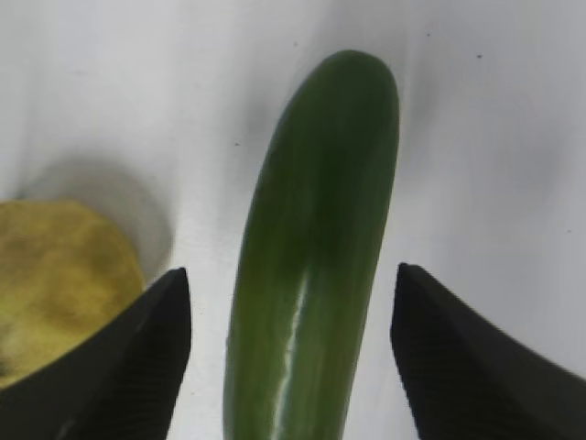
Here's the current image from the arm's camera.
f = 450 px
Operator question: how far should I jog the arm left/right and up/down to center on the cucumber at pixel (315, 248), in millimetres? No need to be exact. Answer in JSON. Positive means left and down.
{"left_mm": -8, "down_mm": -5}
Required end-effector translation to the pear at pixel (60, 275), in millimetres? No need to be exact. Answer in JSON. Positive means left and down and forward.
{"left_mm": 65, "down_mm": -1, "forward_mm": 11}
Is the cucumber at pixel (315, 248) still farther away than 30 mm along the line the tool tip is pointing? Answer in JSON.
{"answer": false}
